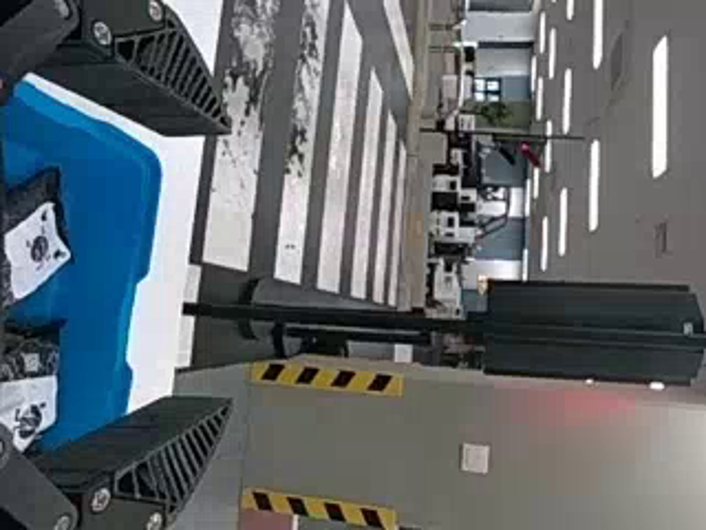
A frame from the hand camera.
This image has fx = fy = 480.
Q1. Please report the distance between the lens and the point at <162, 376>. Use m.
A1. 0.62

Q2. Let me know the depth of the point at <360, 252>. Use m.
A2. 4.63

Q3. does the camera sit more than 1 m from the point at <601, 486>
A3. yes

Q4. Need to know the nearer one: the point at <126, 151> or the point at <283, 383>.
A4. point at <126, 151>

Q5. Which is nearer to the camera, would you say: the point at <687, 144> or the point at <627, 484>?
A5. point at <627, 484>

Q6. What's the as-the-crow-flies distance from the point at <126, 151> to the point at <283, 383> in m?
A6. 2.15

